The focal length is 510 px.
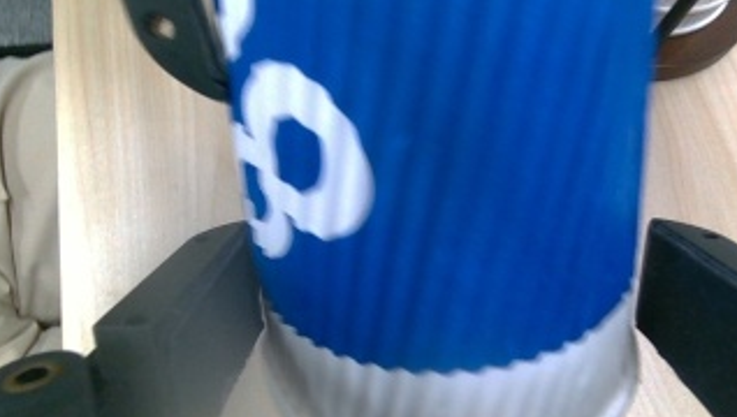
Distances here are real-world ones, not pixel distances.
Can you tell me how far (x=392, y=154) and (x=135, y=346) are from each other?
0.041 meters

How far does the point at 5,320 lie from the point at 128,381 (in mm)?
311

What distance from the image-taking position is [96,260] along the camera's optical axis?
0.215 meters

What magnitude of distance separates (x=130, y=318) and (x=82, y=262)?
0.565 ft

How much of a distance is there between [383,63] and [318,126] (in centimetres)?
1.3

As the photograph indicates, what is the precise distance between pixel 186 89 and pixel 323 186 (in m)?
0.183

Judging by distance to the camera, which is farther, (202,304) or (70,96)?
(70,96)

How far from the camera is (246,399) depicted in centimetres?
19.4

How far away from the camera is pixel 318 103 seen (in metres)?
0.072

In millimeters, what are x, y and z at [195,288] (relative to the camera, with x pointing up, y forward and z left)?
(-11, 74, 25)

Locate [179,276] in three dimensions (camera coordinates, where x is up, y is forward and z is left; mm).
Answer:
(-10, 77, 28)

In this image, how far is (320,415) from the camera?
9.8cm

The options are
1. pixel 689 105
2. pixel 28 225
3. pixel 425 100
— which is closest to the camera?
pixel 425 100

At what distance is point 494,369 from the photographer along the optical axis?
86 mm

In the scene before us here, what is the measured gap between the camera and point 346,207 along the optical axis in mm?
77

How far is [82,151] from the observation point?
0.756 ft

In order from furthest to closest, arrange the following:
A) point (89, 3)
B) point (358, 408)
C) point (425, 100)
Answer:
1. point (89, 3)
2. point (358, 408)
3. point (425, 100)

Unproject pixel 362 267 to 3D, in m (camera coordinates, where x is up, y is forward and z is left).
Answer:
(-0.009, 0.081, 0.001)

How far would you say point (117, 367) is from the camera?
6.4 centimetres

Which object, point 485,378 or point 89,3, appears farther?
point 89,3

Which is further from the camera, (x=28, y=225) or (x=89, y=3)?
(x=28, y=225)

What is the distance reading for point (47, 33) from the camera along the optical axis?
3.113 ft
